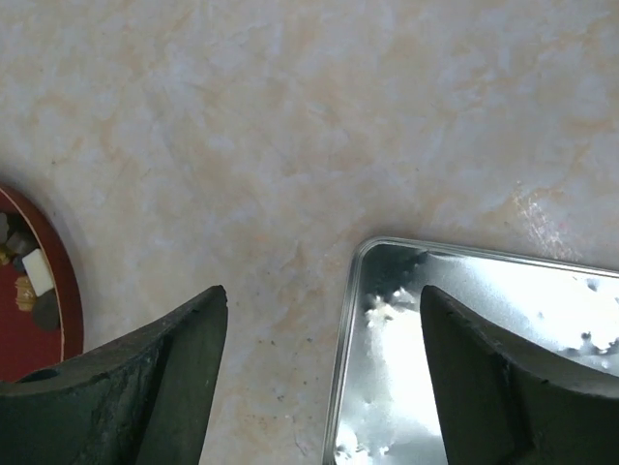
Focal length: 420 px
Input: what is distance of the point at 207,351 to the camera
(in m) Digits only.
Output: 0.123
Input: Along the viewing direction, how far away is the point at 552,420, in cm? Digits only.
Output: 6.0
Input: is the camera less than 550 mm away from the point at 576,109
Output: yes
